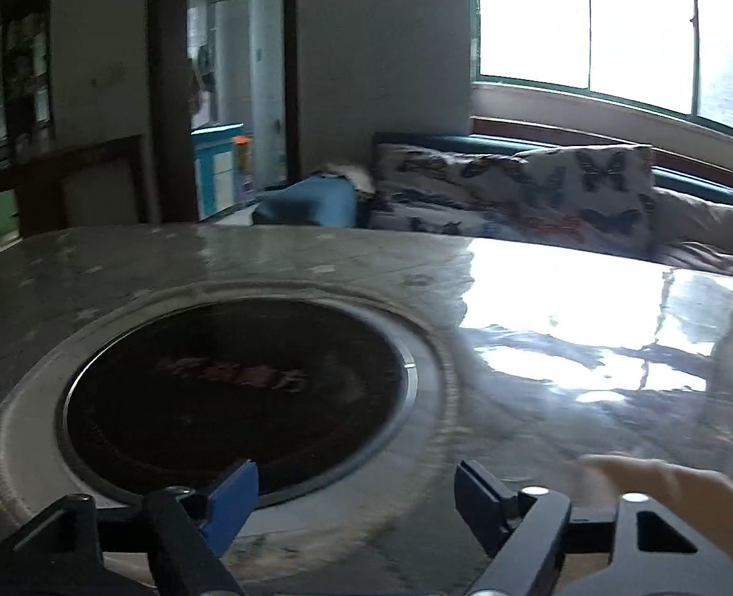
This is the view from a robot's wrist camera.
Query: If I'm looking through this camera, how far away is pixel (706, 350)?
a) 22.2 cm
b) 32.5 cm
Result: b
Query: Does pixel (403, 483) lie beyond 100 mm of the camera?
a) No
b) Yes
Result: b
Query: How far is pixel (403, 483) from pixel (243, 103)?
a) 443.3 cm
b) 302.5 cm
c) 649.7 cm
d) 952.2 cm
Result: a
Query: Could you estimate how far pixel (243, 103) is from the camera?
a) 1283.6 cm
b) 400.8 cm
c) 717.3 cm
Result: b
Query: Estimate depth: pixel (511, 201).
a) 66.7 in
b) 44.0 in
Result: a
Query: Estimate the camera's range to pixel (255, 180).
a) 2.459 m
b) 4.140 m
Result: b
